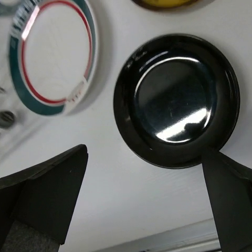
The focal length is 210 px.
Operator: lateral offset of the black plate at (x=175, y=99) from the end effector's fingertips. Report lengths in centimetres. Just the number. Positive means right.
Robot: 3.3
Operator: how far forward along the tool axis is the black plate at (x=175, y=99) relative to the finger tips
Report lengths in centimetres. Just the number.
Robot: 9.6
